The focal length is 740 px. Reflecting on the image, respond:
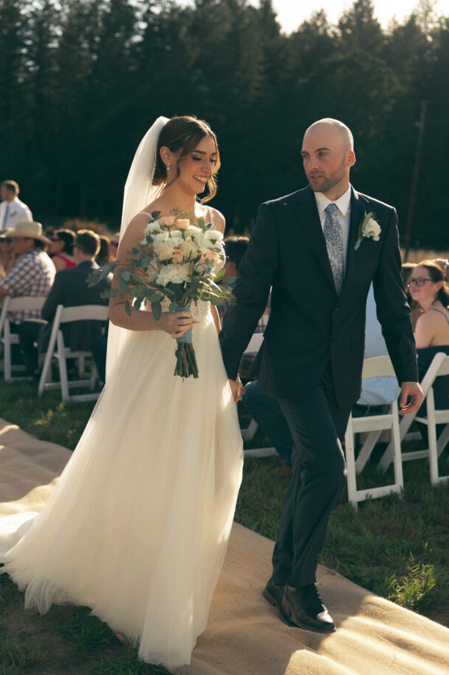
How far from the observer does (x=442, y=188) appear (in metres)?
49.3

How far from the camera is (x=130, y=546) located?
3359 millimetres

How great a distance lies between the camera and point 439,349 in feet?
19.9

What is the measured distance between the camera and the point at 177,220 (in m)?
3.34

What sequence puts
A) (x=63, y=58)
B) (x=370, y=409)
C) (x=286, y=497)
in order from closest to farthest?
(x=286, y=497), (x=370, y=409), (x=63, y=58)

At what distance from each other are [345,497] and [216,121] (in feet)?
156

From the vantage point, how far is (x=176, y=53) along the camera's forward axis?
48.3 meters

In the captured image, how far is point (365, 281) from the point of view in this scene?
3.62 metres

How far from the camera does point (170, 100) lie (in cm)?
4819

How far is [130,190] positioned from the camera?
3.92 metres

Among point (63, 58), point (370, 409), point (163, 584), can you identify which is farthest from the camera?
point (63, 58)

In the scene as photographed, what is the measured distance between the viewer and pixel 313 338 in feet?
11.7

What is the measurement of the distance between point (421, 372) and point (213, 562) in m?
3.21

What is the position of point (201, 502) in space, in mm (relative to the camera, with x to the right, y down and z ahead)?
(-105, 747, 3387)

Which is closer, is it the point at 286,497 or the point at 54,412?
the point at 286,497

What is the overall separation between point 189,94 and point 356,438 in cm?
4511

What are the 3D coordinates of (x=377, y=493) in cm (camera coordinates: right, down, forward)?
(110, 112, 535)

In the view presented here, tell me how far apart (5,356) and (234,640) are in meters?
6.52

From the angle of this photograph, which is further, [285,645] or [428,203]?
[428,203]

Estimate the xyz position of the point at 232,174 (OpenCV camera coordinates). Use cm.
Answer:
(59, -1131, 5131)

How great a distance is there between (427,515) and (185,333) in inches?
105

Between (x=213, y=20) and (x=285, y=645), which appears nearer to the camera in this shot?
(x=285, y=645)

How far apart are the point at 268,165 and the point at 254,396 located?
47.3 m
